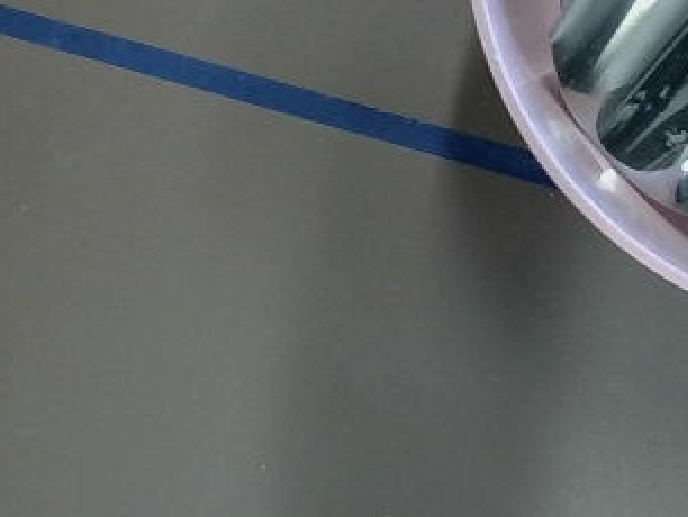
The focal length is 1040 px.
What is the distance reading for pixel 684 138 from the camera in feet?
0.88

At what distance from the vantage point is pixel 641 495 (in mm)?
340

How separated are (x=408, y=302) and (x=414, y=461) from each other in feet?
0.18

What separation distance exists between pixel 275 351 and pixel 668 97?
0.17 meters

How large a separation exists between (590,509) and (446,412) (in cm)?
5.8

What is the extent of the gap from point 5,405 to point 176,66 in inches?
5.39

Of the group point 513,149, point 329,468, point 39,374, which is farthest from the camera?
point 39,374

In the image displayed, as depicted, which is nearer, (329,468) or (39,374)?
(329,468)

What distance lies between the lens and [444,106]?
0.35m

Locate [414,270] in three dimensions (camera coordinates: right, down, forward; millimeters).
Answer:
(24, 4, 353)

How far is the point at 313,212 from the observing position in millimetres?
360

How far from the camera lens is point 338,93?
13.97 inches

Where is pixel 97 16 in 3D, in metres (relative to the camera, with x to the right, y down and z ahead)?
(-0.085, -0.085, 0.374)

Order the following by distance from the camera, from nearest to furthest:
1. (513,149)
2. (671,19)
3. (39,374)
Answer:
(671,19) → (513,149) → (39,374)

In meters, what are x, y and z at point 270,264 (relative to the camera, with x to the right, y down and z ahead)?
(-0.025, 0.002, 0.366)

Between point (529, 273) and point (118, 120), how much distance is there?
15.3cm

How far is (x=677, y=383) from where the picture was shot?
334 millimetres

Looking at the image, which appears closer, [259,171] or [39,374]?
[259,171]

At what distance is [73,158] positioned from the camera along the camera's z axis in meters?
0.38

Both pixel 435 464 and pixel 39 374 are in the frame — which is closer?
pixel 435 464

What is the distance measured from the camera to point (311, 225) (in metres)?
0.36

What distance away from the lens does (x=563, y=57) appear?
0.891 ft

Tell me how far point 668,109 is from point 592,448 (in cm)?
12.9
